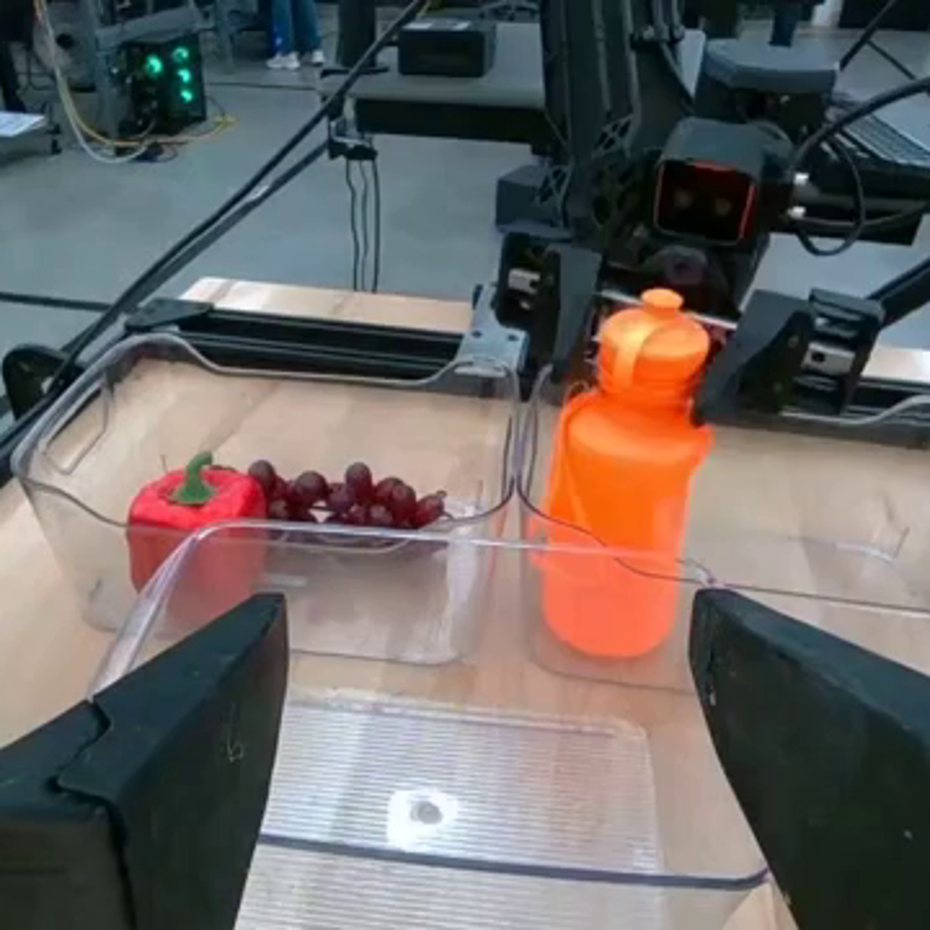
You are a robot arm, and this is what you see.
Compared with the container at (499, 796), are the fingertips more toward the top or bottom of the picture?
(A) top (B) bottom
A
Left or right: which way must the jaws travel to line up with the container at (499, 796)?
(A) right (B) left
A
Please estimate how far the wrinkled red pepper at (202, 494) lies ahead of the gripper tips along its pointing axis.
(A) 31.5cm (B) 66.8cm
A
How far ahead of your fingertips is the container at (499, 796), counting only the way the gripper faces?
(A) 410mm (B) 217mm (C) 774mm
B
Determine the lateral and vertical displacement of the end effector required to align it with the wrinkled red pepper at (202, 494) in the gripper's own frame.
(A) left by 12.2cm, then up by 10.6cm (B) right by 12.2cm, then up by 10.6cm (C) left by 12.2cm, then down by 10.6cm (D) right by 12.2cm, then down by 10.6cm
C
